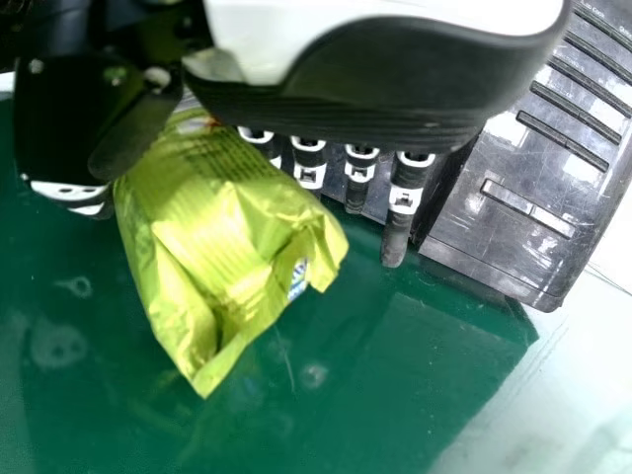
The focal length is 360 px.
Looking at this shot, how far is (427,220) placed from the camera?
214 millimetres

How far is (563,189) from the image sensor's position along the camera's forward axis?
0.18 m

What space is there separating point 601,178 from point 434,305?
4.84 inches

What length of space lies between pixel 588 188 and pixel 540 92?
61 mm

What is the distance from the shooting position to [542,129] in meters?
0.17

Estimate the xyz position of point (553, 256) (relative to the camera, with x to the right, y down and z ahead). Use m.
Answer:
(0.132, 0.025, 0.188)

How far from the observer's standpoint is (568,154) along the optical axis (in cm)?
17.1

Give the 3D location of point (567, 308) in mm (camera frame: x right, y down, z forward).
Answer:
(170, 68, 218)

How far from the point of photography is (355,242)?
0.700 ft

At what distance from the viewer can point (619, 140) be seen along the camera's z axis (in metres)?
0.16

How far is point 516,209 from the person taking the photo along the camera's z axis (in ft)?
0.61

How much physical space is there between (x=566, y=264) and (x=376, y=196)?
127 mm

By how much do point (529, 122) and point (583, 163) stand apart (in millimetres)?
40

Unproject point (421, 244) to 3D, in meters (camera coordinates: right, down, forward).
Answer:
(0.053, 0.018, 0.206)

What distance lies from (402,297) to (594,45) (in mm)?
180

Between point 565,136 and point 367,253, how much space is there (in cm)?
13.2

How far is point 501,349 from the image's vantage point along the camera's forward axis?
18.4cm

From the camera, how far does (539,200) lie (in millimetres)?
182
